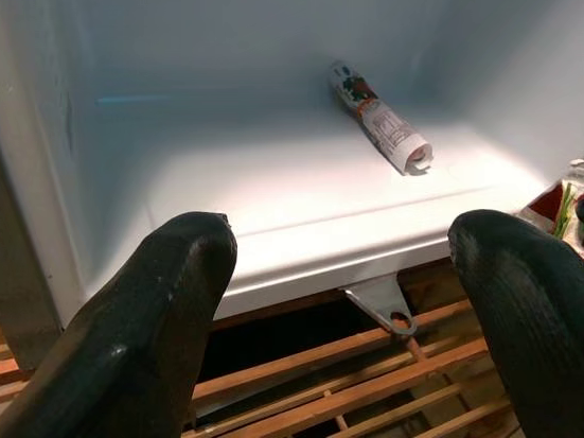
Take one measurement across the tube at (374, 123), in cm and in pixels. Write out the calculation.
Physical size: about 3.2 cm
Edge pixels: (365, 133), (391, 107)
Size in pixels = sqrt((391 - 365)^2 + (133 - 107)^2) = 37 px
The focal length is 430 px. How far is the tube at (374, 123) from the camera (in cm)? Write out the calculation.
Distance = focal length * physical size / size in pixels = 430 * 3.2 / 37 = 37.2 cm
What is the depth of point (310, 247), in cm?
27.5
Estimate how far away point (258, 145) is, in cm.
34.2
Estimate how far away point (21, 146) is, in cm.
13.6
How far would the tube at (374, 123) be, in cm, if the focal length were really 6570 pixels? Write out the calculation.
Distance = focal length * physical size / size in pixels = 6570 * 3.2 / 37 = 568.2 cm
